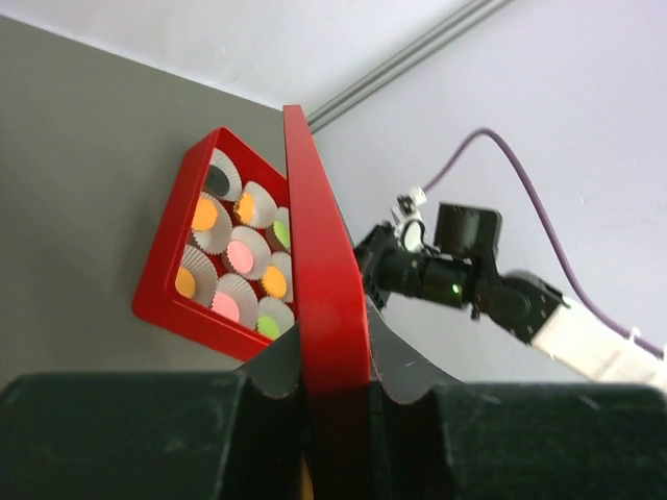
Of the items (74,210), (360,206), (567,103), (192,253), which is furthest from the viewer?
(360,206)

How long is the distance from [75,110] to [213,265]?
0.215m

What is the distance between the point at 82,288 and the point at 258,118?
17.64 inches

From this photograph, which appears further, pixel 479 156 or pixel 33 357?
pixel 479 156

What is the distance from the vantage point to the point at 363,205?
85.6cm

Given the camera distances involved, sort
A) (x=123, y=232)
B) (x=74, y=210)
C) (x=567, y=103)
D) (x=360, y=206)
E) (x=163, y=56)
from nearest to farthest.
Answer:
(x=74, y=210) → (x=123, y=232) → (x=163, y=56) → (x=567, y=103) → (x=360, y=206)

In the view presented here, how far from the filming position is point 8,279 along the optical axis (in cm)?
31.4

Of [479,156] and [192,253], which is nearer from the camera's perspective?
[192,253]

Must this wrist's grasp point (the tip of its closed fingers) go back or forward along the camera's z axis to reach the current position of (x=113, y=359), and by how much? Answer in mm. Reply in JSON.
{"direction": "forward", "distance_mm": 205}

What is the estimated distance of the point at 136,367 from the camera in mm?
368

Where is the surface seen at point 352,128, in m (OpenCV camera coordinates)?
(0.029, -0.256, 0.852)

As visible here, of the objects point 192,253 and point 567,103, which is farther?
point 567,103

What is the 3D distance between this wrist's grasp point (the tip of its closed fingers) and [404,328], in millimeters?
714

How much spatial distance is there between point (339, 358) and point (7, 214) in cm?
37.8

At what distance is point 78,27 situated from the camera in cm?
45.1

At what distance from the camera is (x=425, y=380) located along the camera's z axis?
0.241ft

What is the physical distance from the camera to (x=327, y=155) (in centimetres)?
88.7

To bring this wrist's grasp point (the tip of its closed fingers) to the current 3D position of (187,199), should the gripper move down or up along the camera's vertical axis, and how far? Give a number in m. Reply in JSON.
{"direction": "up", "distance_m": 0.074}

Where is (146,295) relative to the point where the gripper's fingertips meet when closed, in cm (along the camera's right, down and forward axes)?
(-18.3, 2.3, 23.4)

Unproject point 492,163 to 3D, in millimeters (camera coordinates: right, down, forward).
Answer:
(275, -157, 728)

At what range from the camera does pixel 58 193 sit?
373mm

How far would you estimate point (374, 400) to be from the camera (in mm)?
69

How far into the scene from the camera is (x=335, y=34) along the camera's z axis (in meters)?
0.645

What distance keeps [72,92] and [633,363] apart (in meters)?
0.626

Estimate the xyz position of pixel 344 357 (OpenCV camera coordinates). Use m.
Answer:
(0.001, 0.020, 0.075)

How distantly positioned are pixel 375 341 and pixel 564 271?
690 mm

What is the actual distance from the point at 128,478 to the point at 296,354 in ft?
0.199
